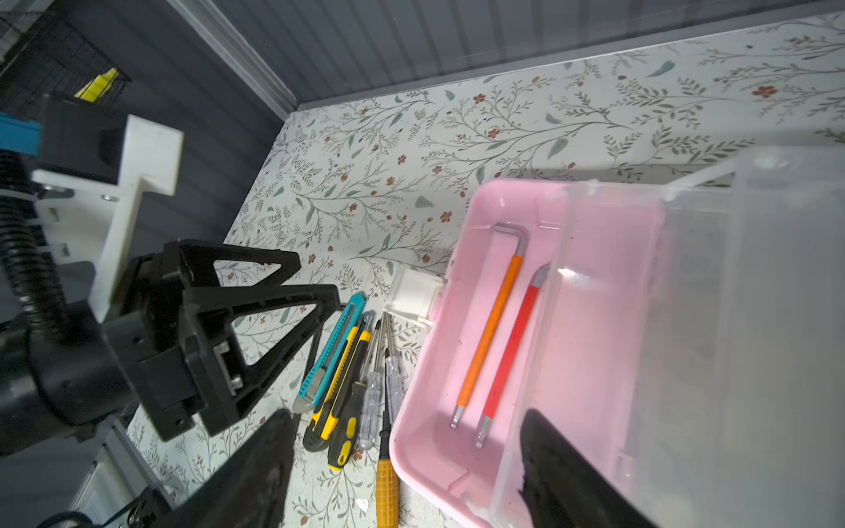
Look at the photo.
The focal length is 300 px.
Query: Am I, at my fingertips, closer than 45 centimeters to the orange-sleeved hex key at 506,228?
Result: Yep.
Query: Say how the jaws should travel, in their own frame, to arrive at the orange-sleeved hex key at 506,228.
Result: Right by 11.9 centimeters / down by 3.9 centimeters / forward by 26.0 centimeters.
